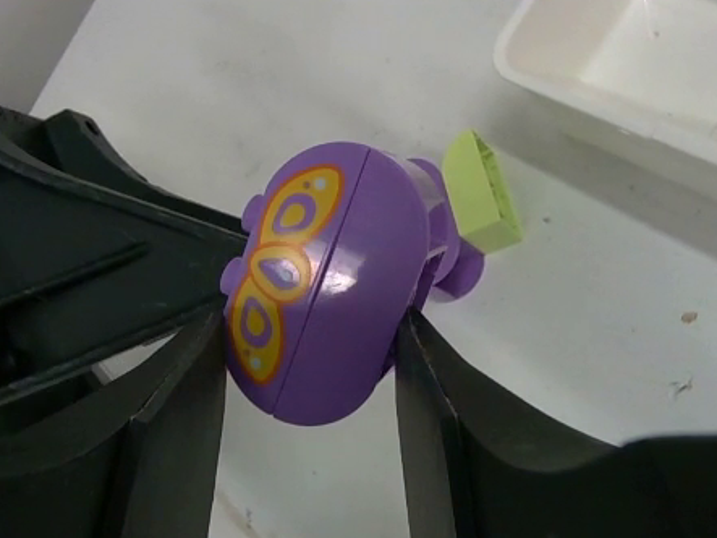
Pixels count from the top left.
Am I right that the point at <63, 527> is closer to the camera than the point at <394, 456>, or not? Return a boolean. True
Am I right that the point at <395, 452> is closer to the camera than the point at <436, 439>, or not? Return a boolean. False
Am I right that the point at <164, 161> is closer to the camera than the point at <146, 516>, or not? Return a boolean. False
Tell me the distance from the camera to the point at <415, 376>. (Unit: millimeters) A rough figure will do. 115 mm
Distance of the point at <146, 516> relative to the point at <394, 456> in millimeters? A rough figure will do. 225 mm
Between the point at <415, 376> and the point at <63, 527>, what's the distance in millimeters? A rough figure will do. 67 mm
